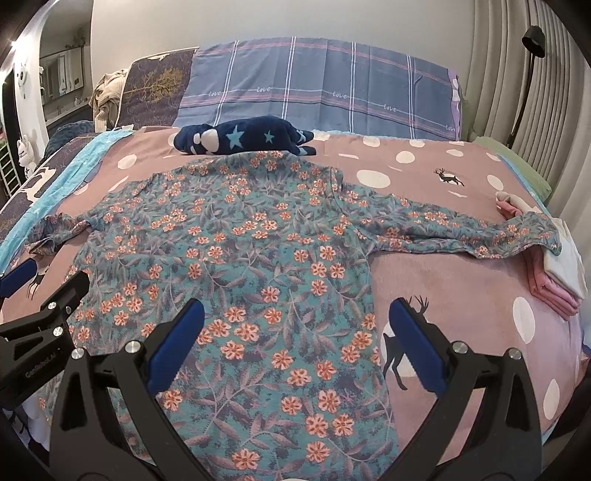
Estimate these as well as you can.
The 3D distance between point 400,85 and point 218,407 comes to 128.2 cm.
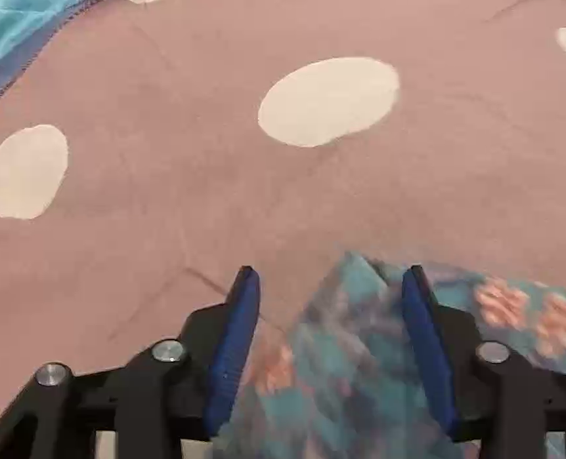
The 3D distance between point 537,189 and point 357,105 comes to 9.1 cm.
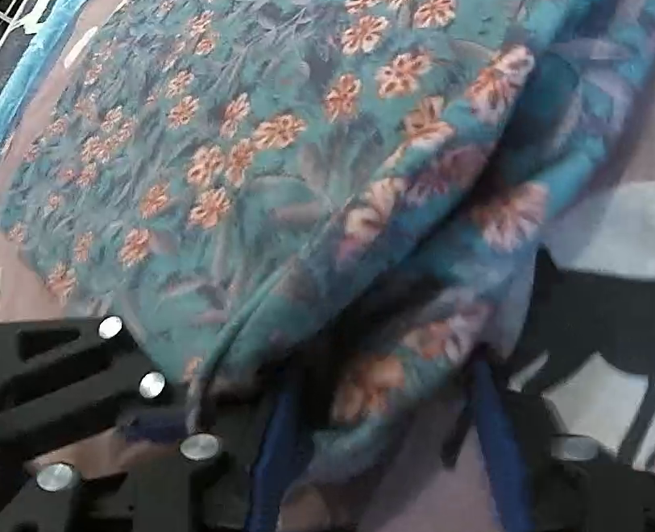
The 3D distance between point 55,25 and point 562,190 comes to 83.8 cm.
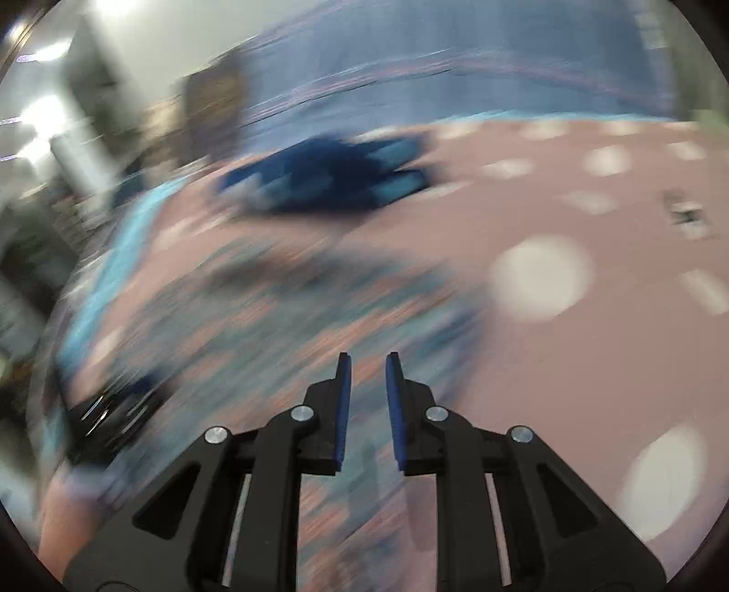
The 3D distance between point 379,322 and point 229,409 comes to 13.6 cm.
